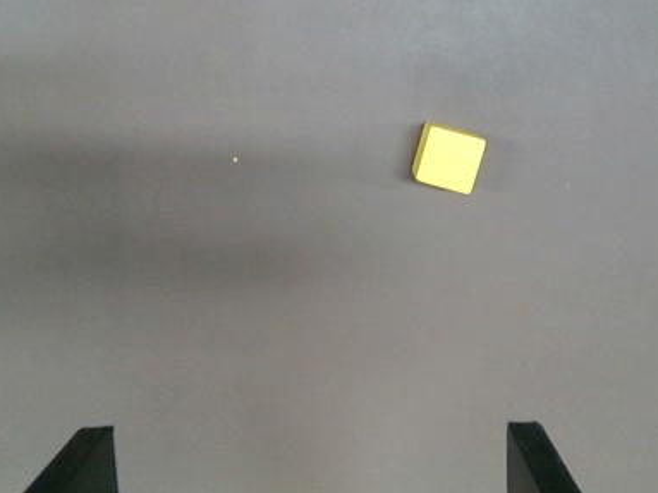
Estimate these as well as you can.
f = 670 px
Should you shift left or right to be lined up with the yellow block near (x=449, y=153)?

Confirmed: right.

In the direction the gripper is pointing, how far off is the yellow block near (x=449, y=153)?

42.1 cm or so.

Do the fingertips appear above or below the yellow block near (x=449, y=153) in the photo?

In the photo, the fingertips are below the yellow block near (x=449, y=153).

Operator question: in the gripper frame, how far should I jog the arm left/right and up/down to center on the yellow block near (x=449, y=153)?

Shift 9.5 cm to the right and 4.7 cm up.

